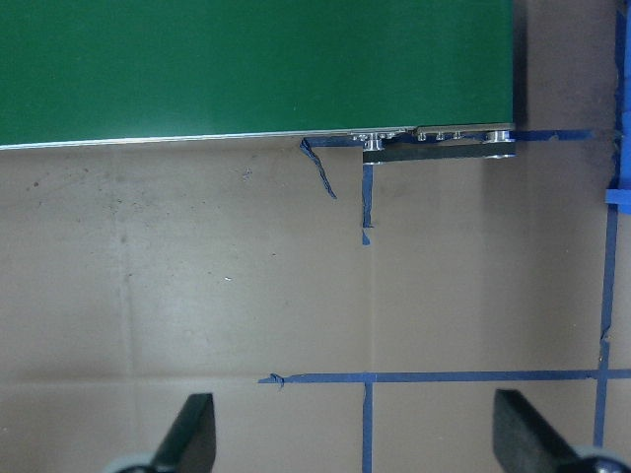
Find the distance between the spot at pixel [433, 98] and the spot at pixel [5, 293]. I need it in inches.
18.1
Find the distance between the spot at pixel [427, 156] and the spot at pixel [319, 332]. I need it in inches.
8.1
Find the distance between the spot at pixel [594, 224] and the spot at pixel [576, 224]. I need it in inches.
0.7
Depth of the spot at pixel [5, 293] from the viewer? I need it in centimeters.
47.1
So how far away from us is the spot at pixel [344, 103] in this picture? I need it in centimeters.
37.1
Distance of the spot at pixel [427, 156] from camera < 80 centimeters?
Yes
